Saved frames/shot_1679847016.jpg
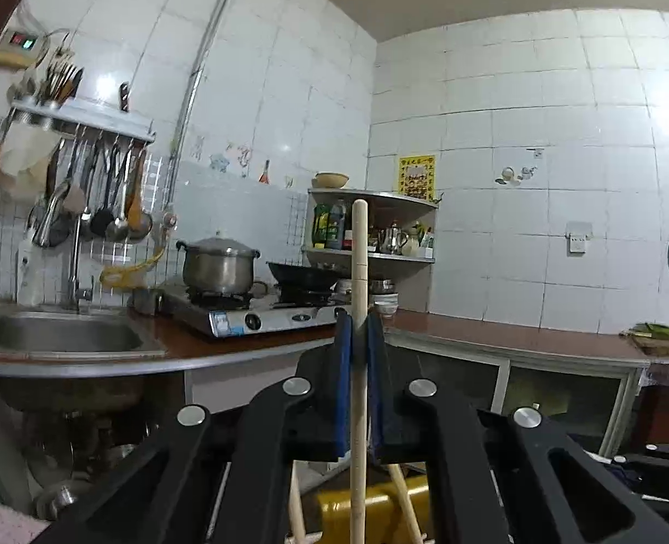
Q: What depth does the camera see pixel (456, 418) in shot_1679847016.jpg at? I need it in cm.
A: 6.5 cm
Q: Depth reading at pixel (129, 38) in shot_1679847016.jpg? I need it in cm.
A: 91.8 cm
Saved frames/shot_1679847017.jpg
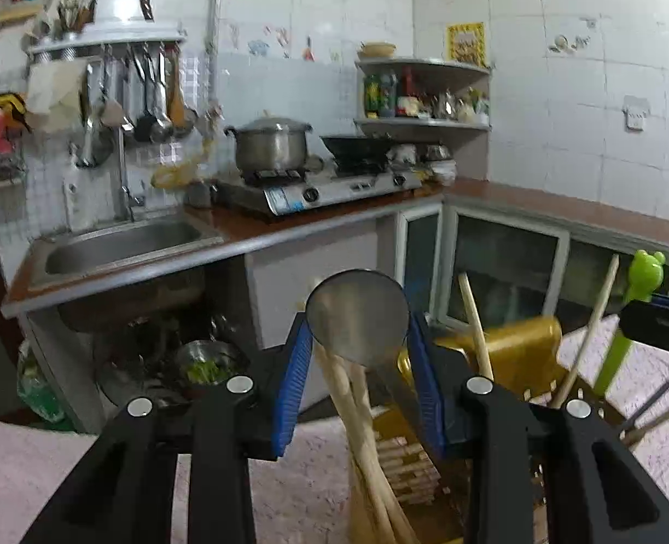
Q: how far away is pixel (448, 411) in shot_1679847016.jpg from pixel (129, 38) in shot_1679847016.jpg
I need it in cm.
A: 152.7 cm
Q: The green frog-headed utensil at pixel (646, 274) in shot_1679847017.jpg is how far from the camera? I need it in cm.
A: 10.4 cm
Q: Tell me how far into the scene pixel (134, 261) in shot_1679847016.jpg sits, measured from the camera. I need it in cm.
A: 111.4 cm
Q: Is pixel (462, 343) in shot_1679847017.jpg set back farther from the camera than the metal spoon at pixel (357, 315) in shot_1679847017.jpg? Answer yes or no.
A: Yes
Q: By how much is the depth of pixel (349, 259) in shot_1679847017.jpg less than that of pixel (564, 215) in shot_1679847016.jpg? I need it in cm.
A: 27.2 cm
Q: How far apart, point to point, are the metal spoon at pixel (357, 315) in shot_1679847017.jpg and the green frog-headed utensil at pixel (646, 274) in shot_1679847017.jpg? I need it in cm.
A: 13.3 cm
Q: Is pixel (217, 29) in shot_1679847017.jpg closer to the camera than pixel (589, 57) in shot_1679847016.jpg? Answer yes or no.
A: Yes
